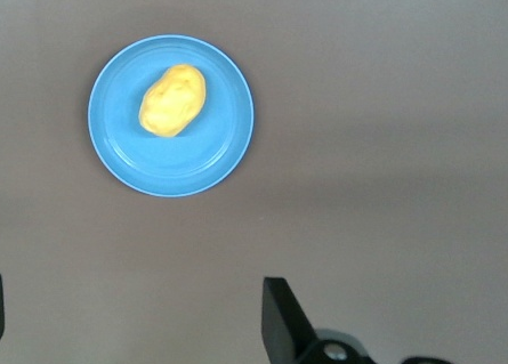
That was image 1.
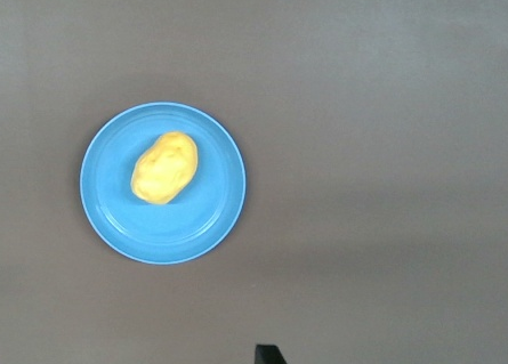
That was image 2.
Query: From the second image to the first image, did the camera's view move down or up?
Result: down
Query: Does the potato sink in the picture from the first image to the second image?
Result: yes
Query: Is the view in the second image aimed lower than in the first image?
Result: no
